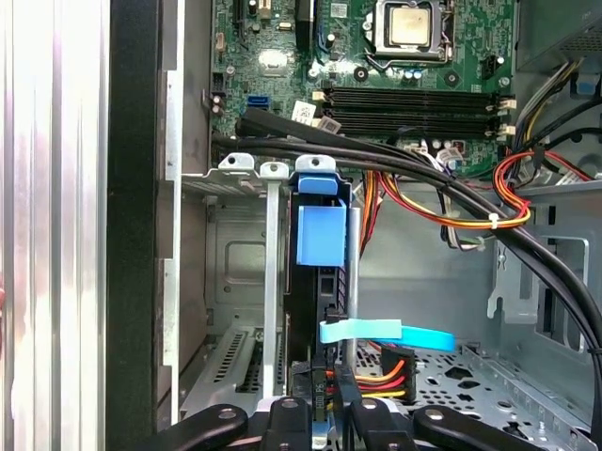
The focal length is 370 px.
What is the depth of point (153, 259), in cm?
14.5
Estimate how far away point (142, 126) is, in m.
0.143
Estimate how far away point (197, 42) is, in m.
0.256
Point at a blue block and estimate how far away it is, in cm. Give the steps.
Position in the image: (323, 225)
Endpoints: (320, 265), (323, 207)
Size in pixels = sqrt((323 - 320)^2 + (265 - 207)^2) = 58 px
True size ≈ 2.6 cm
Depth = focal length * true size / size in pixels = 370 * 2.6 / 58 = 16.6 cm
